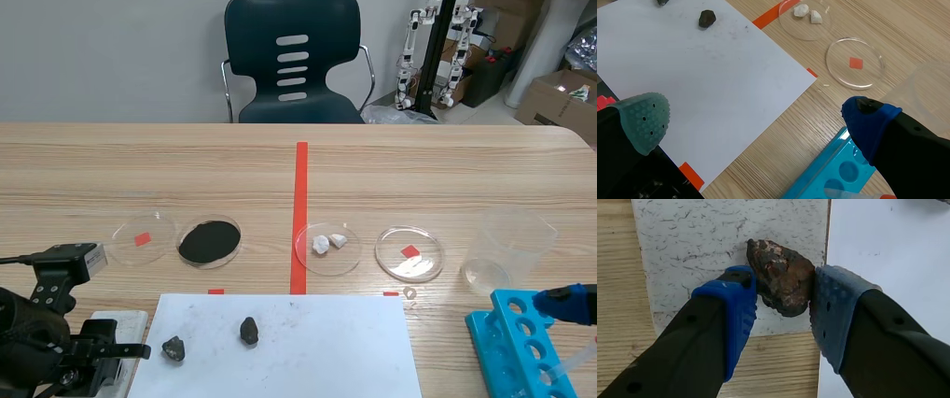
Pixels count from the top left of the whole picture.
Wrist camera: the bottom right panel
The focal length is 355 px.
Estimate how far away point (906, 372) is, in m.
0.088
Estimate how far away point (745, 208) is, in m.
0.110
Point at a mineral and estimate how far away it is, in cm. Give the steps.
Pixel: (779, 276)
Opposite edges: (756, 276), (812, 282)
Apparent span = √((812 - 756)² + (282 - 276)²) = 56 px
Physical span ≈ 2.1 cm
Depth = focal length · physical span / apparent span = 355 · 2.1 / 56 = 13.3 cm
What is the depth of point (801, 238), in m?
0.116
